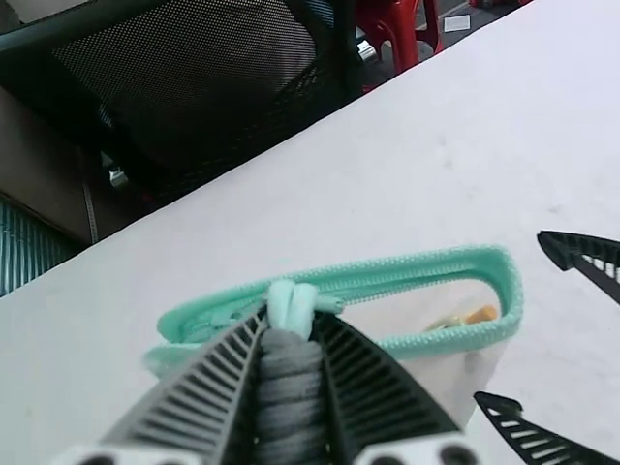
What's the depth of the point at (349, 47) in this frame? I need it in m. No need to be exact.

Looks like 0.69 metres.

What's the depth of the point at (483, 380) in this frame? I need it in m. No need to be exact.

Looks like 0.31 metres.

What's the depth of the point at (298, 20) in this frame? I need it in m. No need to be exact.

Looks like 0.65 metres.

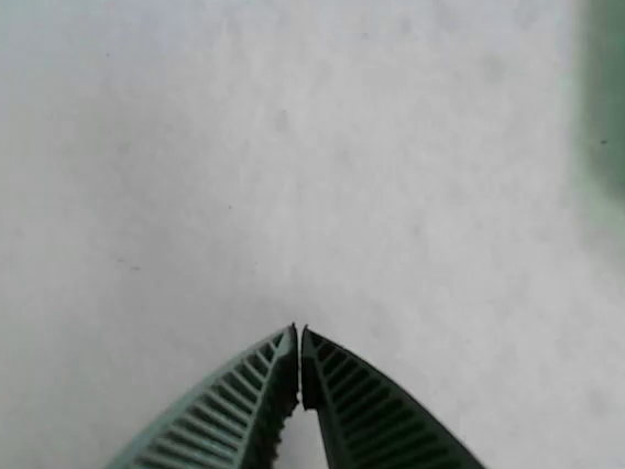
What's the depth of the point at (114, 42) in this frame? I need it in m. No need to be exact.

Looks like 0.20 metres.

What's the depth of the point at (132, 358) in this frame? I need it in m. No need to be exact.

Looks like 0.18 metres.

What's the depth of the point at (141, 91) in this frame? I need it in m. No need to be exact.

Looks like 0.20 metres.

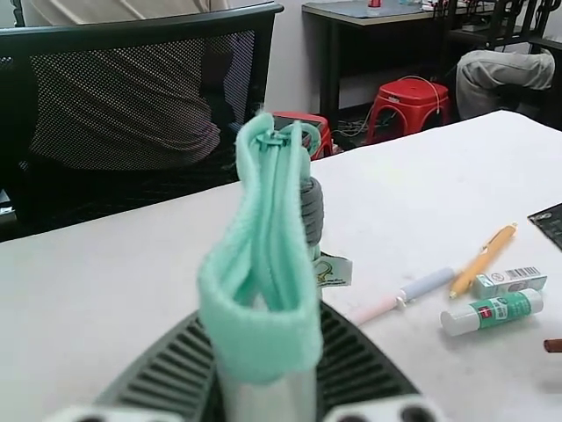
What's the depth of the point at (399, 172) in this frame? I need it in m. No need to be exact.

Looks like 0.45 metres.

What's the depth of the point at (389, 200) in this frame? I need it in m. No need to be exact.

Looks like 0.41 metres.

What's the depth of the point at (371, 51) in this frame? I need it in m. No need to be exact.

Looks like 1.97 metres.

